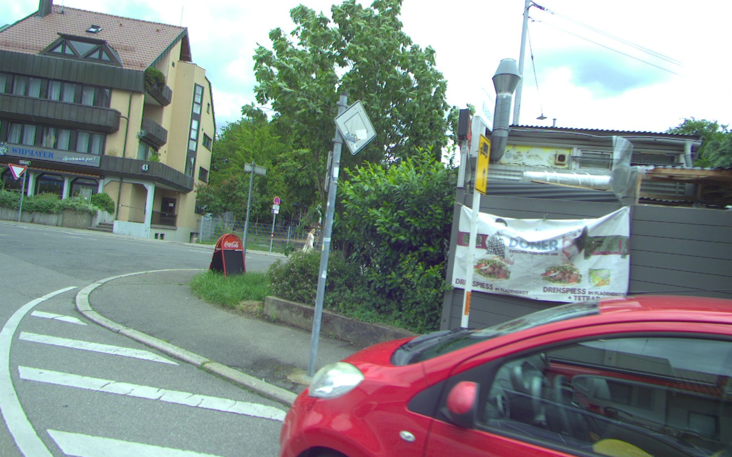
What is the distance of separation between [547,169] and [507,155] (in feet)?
2.25

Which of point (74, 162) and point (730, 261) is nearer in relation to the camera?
point (730, 261)

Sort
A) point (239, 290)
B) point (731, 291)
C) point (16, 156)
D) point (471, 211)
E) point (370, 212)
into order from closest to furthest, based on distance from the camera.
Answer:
point (731, 291) → point (471, 211) → point (370, 212) → point (239, 290) → point (16, 156)

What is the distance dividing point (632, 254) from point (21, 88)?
34150 millimetres

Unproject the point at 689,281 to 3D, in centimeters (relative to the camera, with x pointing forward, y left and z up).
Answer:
(379, -313, -49)

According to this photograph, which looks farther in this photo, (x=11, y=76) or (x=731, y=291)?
(x=11, y=76)

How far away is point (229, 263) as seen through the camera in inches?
331

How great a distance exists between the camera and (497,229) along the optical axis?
4.66 metres

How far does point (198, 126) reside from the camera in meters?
32.2

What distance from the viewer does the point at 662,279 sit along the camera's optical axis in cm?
391

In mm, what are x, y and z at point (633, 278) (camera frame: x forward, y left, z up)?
(4015, -2720, -487)

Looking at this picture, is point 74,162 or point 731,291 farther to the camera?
point 74,162

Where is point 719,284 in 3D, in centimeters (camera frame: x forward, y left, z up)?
(368, -332, -51)

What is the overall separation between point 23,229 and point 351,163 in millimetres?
16364

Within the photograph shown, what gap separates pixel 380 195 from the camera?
5959 millimetres

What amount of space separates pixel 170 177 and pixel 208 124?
10.2 m

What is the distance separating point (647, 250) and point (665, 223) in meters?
0.30

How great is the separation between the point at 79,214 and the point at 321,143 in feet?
65.8

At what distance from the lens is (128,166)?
25523mm

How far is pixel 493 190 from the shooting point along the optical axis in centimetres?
581

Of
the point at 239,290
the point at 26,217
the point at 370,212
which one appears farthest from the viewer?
the point at 26,217

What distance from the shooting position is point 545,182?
582 cm

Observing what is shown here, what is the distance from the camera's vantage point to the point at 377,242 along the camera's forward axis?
243 inches
